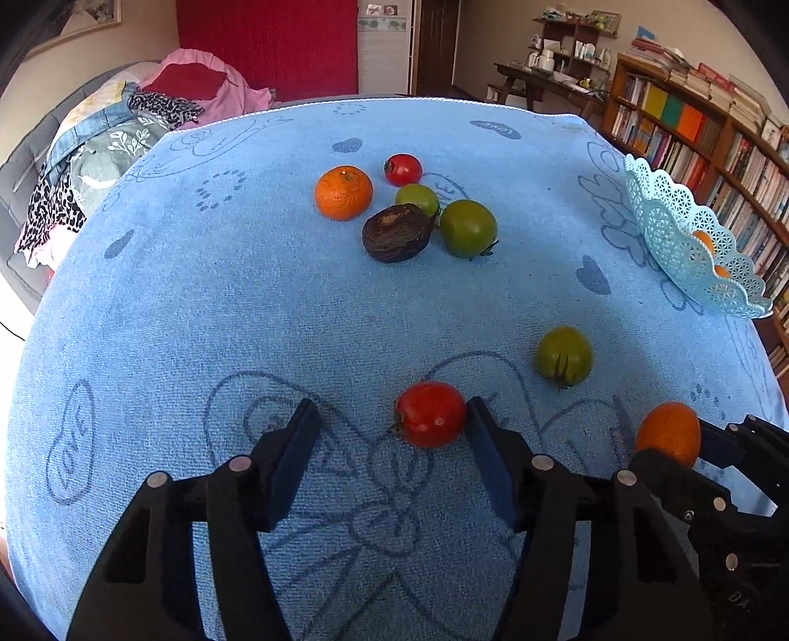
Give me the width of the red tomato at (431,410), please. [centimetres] The red tomato at (431,410): about 2.7 centimetres.
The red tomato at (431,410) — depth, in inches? Its depth is about 4.3 inches.
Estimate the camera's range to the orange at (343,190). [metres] Close to 0.176 metres.
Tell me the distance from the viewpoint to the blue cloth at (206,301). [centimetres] That's 15.1 centimetres.
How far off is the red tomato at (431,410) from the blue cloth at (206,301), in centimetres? My estimate is 13.6 centimetres.
